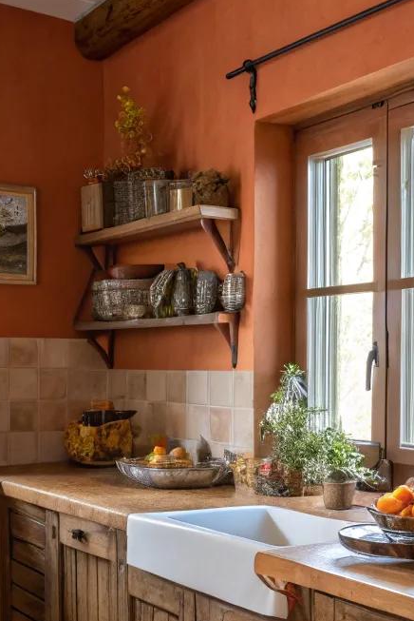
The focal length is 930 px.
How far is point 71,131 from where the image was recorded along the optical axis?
431cm

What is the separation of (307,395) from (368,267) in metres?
0.48

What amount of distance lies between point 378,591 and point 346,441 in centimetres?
108

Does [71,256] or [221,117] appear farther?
[71,256]

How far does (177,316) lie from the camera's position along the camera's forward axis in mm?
3502

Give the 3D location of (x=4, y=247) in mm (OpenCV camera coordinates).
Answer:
(-864, -258, 4075)

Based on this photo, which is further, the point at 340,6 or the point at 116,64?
the point at 116,64

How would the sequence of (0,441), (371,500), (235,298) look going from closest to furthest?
(371,500) < (235,298) < (0,441)

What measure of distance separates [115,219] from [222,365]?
35.6 inches

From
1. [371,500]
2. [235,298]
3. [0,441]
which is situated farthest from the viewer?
[0,441]

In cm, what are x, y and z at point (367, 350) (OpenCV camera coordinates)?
(52, 13, 301)

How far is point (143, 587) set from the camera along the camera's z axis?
8.19ft

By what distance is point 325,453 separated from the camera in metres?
2.74

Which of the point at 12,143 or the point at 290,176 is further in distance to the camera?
the point at 12,143

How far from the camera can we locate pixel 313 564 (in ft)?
6.14

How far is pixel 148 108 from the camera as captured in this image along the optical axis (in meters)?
4.00

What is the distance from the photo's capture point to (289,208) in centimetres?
336

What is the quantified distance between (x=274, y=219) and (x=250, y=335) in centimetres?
42

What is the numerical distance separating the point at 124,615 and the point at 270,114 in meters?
1.72

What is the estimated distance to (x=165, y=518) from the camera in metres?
2.53

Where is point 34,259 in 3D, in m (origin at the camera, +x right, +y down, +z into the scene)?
(-0.75, -0.21, 4.15)

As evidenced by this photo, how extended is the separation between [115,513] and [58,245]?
6.13ft

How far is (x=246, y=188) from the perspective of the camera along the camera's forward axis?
332 cm
